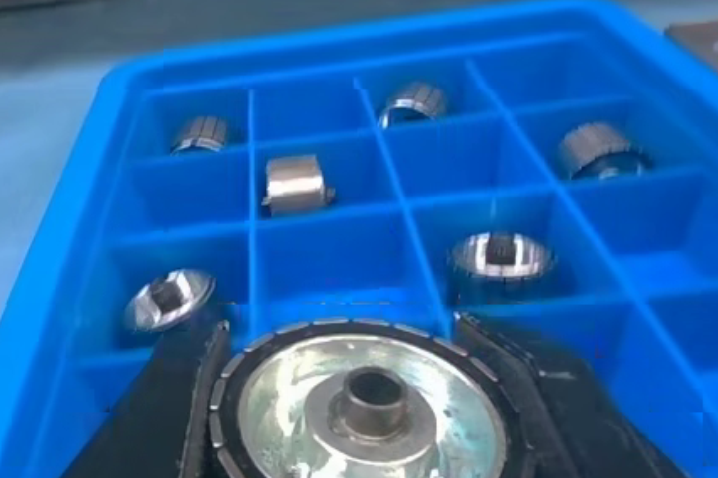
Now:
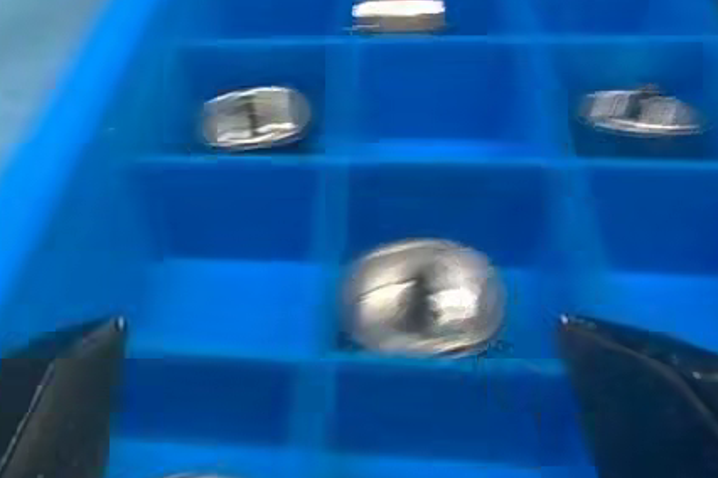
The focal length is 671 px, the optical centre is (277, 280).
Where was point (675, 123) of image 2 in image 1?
[531, 265]
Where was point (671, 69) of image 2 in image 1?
[523, 216]
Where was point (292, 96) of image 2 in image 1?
[207, 277]
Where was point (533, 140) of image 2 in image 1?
[417, 293]
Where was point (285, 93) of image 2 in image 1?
[201, 275]
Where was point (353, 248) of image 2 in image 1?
hidden
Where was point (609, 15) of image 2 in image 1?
[471, 169]
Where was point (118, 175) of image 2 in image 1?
[56, 376]
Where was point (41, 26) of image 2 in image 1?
out of view
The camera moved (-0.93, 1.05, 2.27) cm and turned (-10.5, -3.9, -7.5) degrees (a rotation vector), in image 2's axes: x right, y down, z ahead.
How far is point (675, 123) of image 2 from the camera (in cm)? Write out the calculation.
Match in image 1: (531, 265)
Lens distortion: small
Without the rotation = (531, 265) rotated by (10.5, 3.9, 7.5) degrees = (598, 176)
Shift in x = 598 − 675 = -77 px
Pixels from centre = 598 − 277 = 321 px
Depth = (focal length × move right − pixels from centre × move ahead) ÷ shift = (671 × (-0.93) − 321 × 2.27) ÷ (-77) = (-624.03 − 728.67) ÷ (-77) = -1352.7 ÷ (-77) = 17.6 cm
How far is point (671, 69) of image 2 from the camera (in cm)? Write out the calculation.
Match in image 1: (523, 216)
Lens distortion: small
Without the rotation = (523, 216) rotated by (10.5, 3.9, 7.5) degrees = (600, 123)
Shift in x = 600 − 671 = -71 px
Pixels from centre = 600 − 277 = 323 px
Depth = (focal length × move right − pixels from centre × move ahead) ÷ shift = (671 × (-0.93) − 323 × 2.27) ÷ (-71) = (-624.03 − 733.21) ÷ (-71) = -1357.24 ÷ (-71) = 19.1 cm
